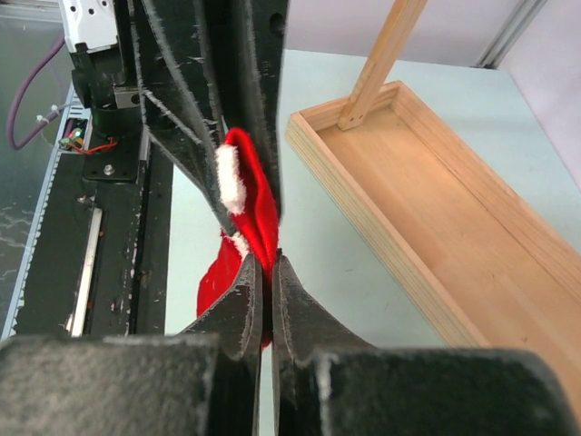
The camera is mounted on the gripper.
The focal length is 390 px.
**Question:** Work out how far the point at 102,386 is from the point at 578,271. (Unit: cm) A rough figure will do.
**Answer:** about 67 centimetres

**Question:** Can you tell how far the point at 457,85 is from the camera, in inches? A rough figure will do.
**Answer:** about 32 inches

